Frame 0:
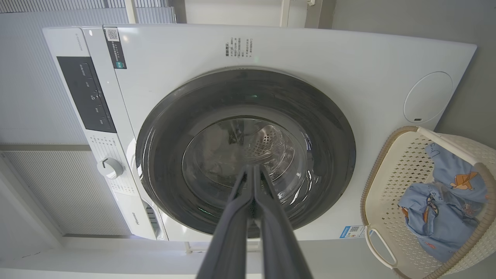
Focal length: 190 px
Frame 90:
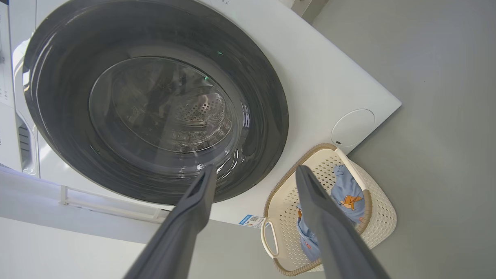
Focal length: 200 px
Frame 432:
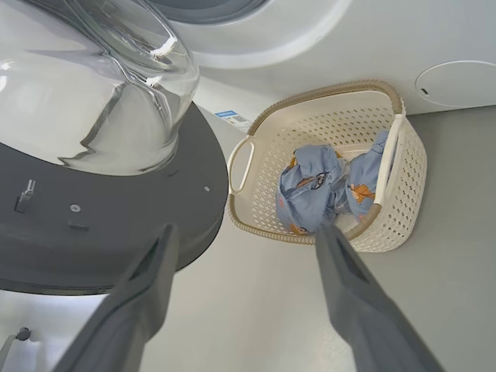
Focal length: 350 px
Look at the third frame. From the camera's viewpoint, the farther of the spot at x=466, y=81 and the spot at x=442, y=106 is the spot at x=442, y=106.
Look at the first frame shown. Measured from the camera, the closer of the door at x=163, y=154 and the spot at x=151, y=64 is the spot at x=151, y=64.
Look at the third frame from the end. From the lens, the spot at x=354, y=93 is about 35.6 centimeters away.
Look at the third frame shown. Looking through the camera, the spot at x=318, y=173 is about 49.1 centimeters away.
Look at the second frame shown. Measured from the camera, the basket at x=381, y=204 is 35.0 centimeters away.
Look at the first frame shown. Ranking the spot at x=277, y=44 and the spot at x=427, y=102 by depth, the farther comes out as the spot at x=427, y=102.
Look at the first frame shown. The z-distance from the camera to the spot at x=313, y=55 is 31.9 centimeters.
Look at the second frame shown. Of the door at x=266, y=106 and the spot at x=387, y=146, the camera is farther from the spot at x=387, y=146.
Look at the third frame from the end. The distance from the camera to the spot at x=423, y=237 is 35.3 centimeters.
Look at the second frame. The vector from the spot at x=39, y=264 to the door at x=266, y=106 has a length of 185.1 centimeters.
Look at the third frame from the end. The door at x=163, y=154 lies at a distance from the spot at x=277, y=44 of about 29.4 centimeters.
